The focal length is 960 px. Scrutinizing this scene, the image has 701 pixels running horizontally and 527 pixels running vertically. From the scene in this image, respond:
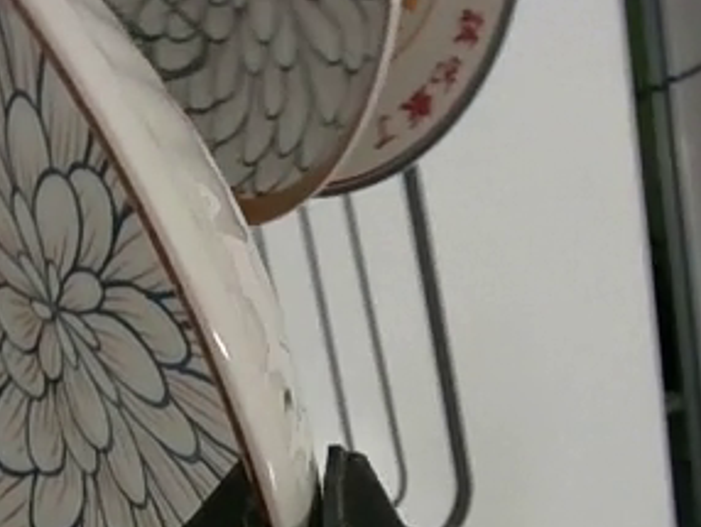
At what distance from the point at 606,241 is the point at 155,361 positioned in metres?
0.642

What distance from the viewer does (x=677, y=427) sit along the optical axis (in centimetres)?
102.2

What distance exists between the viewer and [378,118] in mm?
404

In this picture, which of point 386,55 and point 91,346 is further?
point 386,55

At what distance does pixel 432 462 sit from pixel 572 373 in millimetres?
171

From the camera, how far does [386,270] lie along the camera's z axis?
22.84 inches

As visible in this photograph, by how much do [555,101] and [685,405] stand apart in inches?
17.61

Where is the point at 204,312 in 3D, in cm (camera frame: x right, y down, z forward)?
(-1.6, 0.6, 10.6)

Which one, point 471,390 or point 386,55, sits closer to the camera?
point 386,55

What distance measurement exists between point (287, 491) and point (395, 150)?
0.291 metres

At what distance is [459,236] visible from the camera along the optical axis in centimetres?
63.2

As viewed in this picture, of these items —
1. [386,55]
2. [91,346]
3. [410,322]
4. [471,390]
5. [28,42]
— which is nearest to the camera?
[28,42]

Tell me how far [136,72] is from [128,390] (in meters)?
0.074

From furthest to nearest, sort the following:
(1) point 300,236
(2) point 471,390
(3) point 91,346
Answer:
1. (2) point 471,390
2. (1) point 300,236
3. (3) point 91,346

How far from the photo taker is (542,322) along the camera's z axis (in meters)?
0.697

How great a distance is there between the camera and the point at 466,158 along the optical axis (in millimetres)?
640

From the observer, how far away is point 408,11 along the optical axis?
0.394 metres

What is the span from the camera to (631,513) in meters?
0.779

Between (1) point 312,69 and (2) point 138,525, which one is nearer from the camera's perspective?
(2) point 138,525

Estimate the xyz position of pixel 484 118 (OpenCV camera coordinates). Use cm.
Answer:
(8.9, -9.6, 65.5)

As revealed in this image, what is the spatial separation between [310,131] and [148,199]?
0.256 m

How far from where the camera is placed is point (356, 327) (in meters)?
0.561

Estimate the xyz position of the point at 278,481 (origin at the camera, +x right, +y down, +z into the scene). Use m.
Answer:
(-0.008, 0.025, 0.109)
